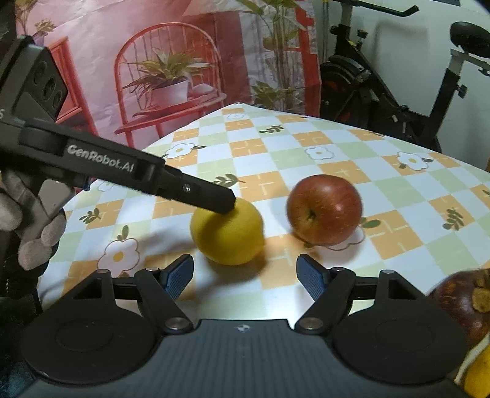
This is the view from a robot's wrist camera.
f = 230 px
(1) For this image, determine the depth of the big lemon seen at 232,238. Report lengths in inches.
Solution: 6.2 in
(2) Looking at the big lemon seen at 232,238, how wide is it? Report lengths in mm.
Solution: 53 mm
